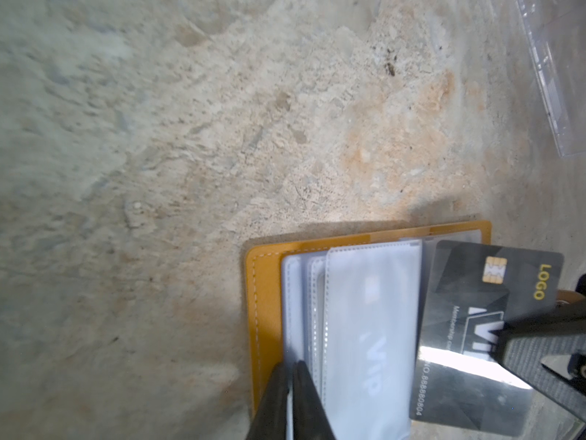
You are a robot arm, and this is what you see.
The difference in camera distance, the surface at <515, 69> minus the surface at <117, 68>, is 0.100m.
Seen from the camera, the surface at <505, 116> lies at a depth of 0.164m.
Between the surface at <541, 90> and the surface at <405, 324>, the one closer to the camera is the surface at <405, 324>.
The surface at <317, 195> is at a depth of 0.098m.
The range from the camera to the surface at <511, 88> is 0.165m.
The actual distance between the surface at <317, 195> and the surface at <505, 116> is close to 0.155m.
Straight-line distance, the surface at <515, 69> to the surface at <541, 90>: 0.043m.
